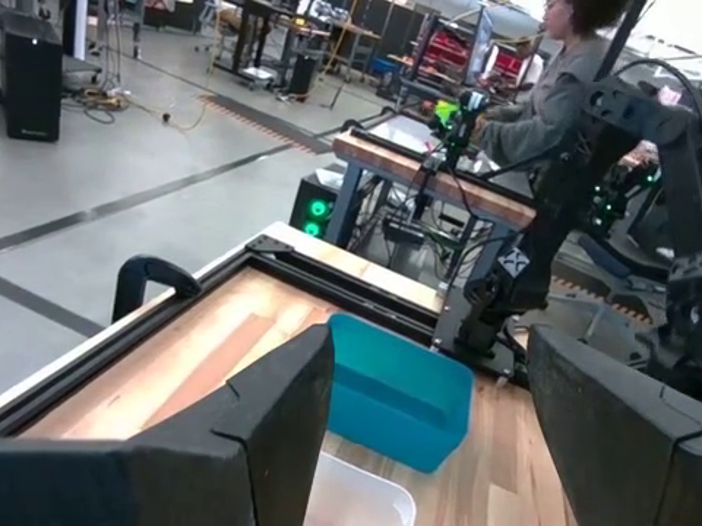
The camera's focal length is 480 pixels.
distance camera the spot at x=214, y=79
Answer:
5553 millimetres
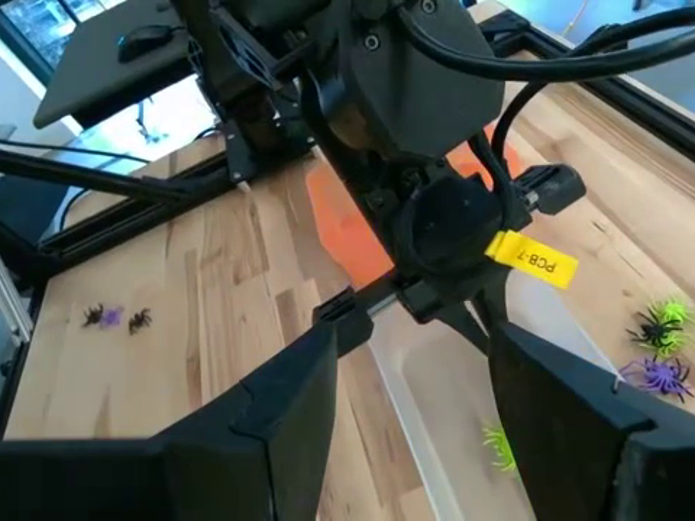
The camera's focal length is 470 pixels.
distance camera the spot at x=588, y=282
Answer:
365 millimetres
